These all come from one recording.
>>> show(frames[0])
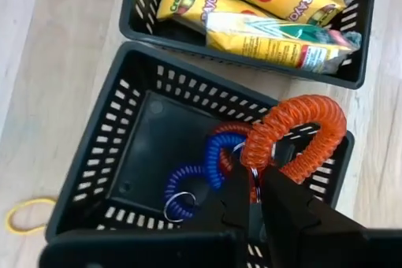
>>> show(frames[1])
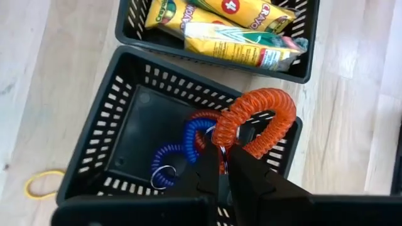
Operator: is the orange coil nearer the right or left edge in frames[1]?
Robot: right
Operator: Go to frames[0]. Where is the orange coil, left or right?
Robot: right
